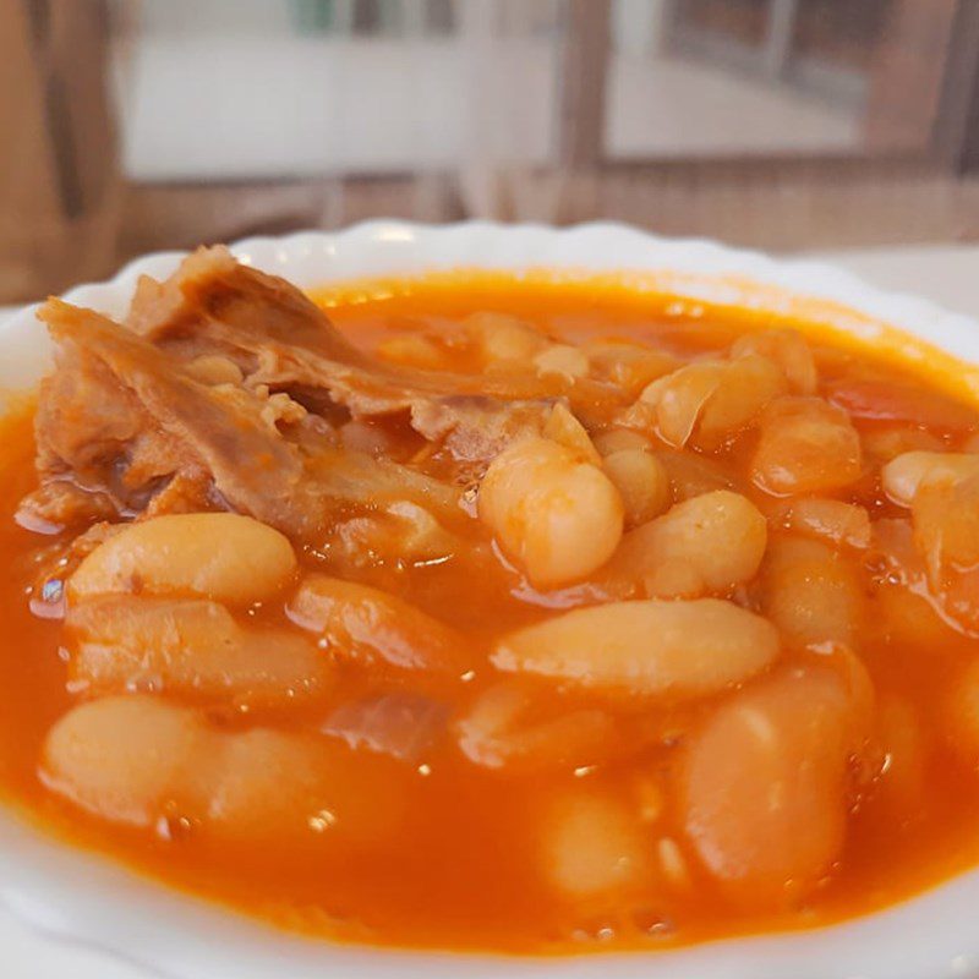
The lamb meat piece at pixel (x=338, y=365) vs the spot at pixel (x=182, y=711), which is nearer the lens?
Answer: the spot at pixel (x=182, y=711)
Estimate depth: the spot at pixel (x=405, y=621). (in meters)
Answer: 0.208 m
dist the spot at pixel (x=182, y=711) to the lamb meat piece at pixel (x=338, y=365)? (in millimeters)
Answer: 69 mm
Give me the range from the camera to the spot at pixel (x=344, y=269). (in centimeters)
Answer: 32.4 cm
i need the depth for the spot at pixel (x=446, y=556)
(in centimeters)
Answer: 22.1 cm
